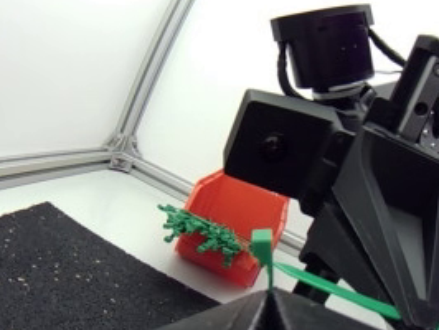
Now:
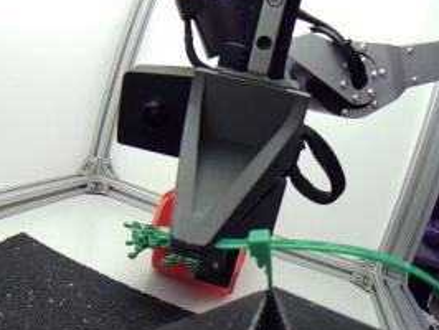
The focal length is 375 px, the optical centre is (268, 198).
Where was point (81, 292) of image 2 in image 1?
[108, 270]
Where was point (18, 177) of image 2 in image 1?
[45, 145]
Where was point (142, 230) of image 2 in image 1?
[178, 214]
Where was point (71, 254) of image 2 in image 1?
[95, 230]
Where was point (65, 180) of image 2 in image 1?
[89, 153]
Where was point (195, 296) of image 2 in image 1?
[219, 285]
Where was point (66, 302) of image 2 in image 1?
[94, 279]
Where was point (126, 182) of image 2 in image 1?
[149, 162]
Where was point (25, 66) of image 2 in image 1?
[67, 34]
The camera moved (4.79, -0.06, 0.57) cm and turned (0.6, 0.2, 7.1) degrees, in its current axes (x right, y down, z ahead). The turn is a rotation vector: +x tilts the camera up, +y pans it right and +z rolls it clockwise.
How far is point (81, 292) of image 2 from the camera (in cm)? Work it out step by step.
Same point in image 1: (108, 270)
Lens distortion: too large to triangulate
Estimated depth ≈ 41.0 cm
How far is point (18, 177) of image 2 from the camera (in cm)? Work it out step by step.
Same point in image 1: (45, 145)
Lens distortion: too large to triangulate
Estimated depth ≈ 59.7 cm
